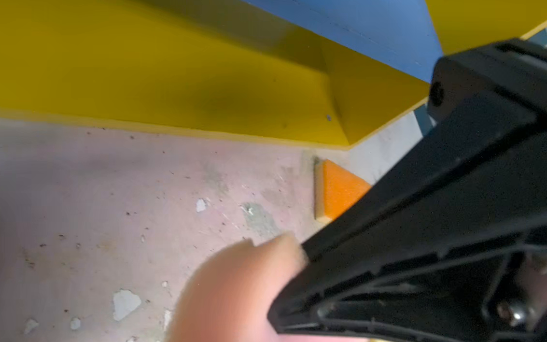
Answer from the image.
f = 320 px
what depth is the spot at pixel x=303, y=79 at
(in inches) Around 17.4 inches
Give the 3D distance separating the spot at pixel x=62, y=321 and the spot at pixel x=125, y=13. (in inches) Around 9.2 inches
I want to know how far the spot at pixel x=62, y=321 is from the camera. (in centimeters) Around 18.4 centimeters
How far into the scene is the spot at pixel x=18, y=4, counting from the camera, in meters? Around 0.244 meters
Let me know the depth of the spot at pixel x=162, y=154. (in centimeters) Around 27.9 centimeters
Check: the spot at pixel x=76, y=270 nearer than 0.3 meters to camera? Yes
